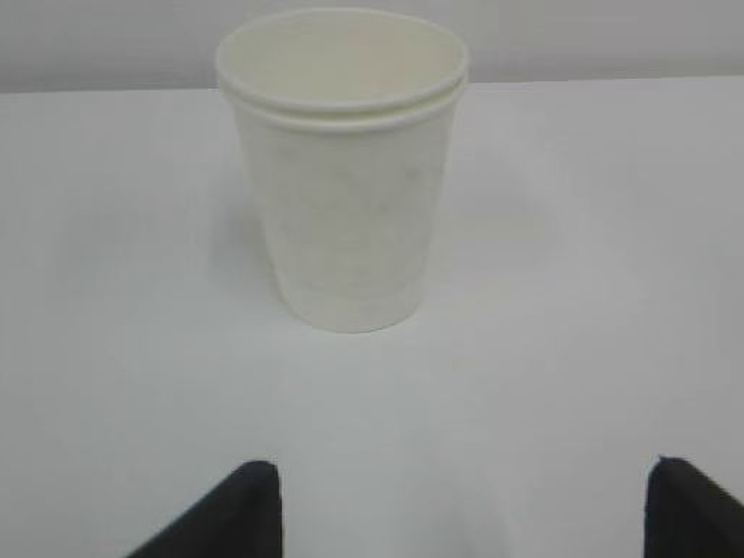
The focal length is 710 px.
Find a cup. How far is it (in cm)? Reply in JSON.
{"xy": [348, 169], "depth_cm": 20.1}
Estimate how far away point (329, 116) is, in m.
0.189
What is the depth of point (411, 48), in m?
0.236
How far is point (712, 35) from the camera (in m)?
0.463
